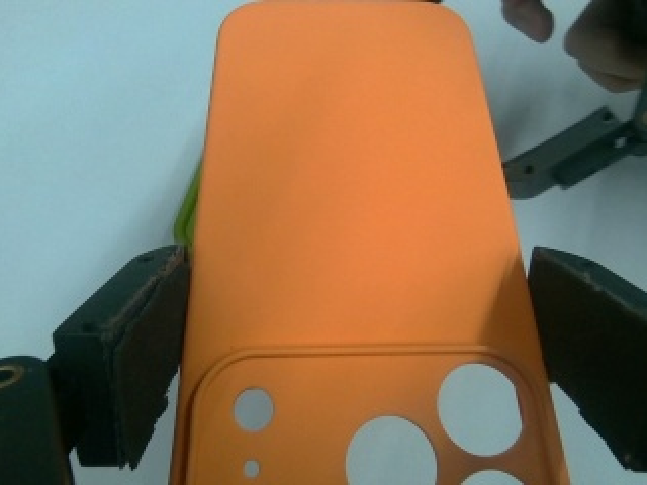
From this vantage point, how far off is the orange phone case at (346, 233)? No need to be exact. Write numbers in words.
Answer:
four inches
how far apart the orange phone case at (346, 233) and the surface at (577, 419)
No need to be exact. Write numbers in words.
Answer:
seven inches
How far is the surface at (476, 184) from me, looking through this camera? No need to be exact. Write numbers in words.
Answer:
four inches
So which is further, the surface at (387, 413) or the surface at (306, 100)?
Answer:
the surface at (306, 100)
Next: the surface at (577, 419) or the surface at (185, 425), which is closer to the camera?
Answer:
the surface at (185, 425)
Out of the surface at (639, 356) and the surface at (403, 152), which one is the farther away?
Answer:
the surface at (403, 152)
How far are the surface at (185, 425) and the surface at (476, 184) from each other? No need to be exact. Write numbers in words.
Answer:
three inches
